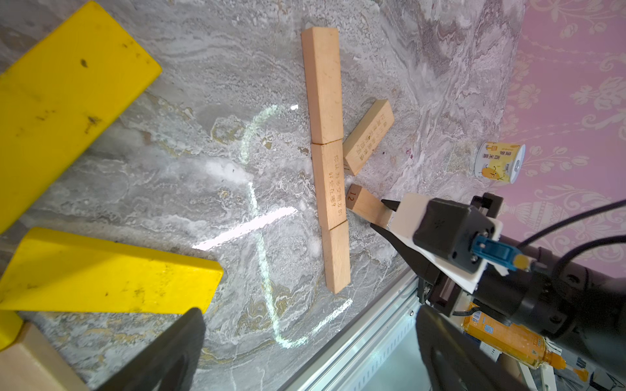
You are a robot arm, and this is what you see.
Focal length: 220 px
- The spot at pixel [270, 322]: how much farther than the spot at pixel [59, 307]? Reply in plain English.
- Measured from the camera, the spot at pixel [270, 322] sits behind the spot at pixel [59, 307] by 4.1 inches.
- which one closer to camera, the spot at pixel [560, 150] or the spot at pixel [200, 14]? Reply in plain English.
- Weighing the spot at pixel [560, 150] against the spot at pixel [200, 14] for camera distance, the nearer is the spot at pixel [200, 14].
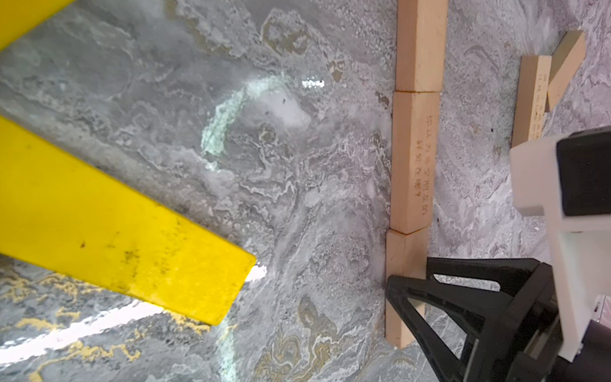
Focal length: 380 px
- The spot at pixel [468, 114]: how much farther than the spot at pixel [263, 28]? Reply in plain English.
- Measured from the camera, the spot at pixel [468, 114] sits behind the spot at pixel [263, 28] by 3.6 inches.
- which one closer to camera, the spot at pixel [604, 101] or the spot at pixel [148, 129]? Reply in plain English.
- Weighing the spot at pixel [604, 101] against the spot at pixel [148, 129] for camera distance, the nearer is the spot at pixel [148, 129].
